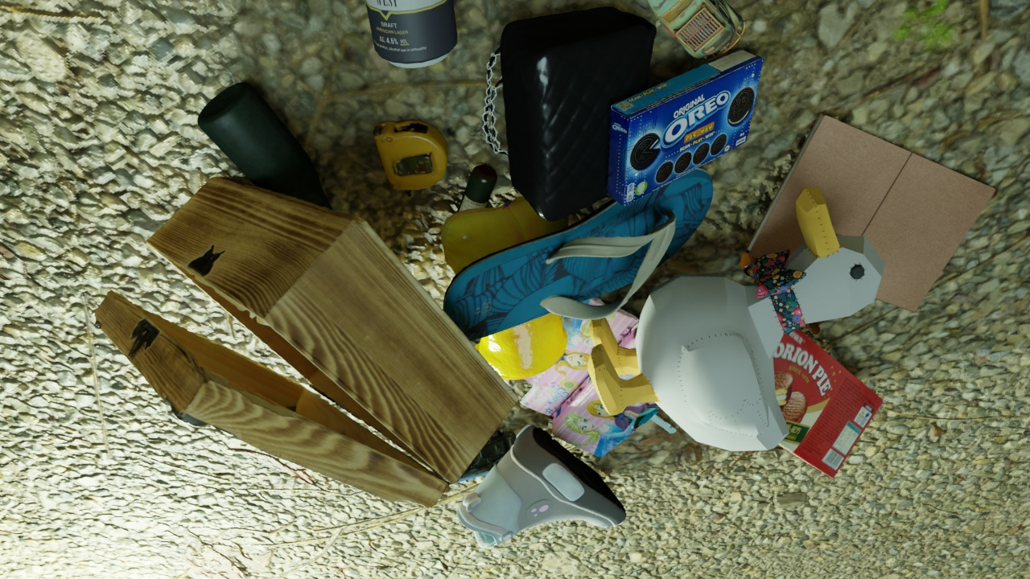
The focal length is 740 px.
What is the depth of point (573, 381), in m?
0.83
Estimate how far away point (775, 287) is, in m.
0.70
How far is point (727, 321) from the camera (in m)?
0.61
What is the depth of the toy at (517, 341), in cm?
71.7
